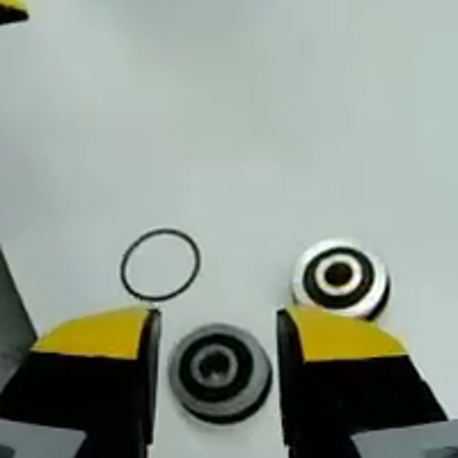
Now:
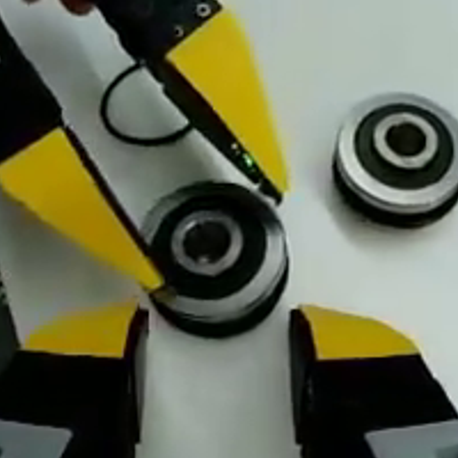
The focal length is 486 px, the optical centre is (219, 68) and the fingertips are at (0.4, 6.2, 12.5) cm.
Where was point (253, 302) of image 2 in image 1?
[249, 400]
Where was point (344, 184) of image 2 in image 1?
[300, 302]
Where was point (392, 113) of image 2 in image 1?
[329, 256]
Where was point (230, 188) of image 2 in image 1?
[224, 329]
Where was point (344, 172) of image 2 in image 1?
[298, 299]
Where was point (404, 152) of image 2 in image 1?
[338, 283]
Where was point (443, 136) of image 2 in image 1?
[366, 266]
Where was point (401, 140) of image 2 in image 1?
[336, 275]
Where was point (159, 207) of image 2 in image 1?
[178, 347]
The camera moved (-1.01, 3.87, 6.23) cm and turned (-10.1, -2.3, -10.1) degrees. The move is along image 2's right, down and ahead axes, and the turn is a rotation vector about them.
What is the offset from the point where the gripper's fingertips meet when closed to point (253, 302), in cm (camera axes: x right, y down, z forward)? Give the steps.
In image 1: (249, 400)
Lens distortion: too large to triangulate
Depth by eye ≈ 11.3 cm
Right of the camera ≈ 0.9 cm
Down from the camera ≈ 5.9 cm
From the fingertips = (right, down, depth) - fingertips = (0.9, 5.9, 11.3) - (0.4, 6.2, 12.5) = (0.5, -0.3, -1.2) cm
Between the fingers? yes
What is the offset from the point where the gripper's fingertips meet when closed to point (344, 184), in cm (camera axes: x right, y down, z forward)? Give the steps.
In image 1: (300, 302)
Lens distortion: large, but it mostly cancels out here
Without the rotation = (300, 302) rotated by (10.1, 2.3, 10.1) degrees = (281, 216)
Disparity in x = 281 - 344 = -63 px
Pixels from centre = 281 - 219 = 62 px
Depth = (focal length * move right - pixels from centre * move ahead) / disparity = (486 * (-1.01) - 62 * 6.23) / (-63) = (-490.86 - 386.26) / (-63) = -877.12 / (-63) = 13.9 cm
Right of the camera ≈ 3.7 cm
Down from the camera ≈ 3.5 cm
From the fingertips = (right, down, depth) - fingertips = (3.7, 3.5, 13.9) - (0.4, 6.2, 12.5) = (3.3, -2.7, 1.4) cm
Between the fingers? no
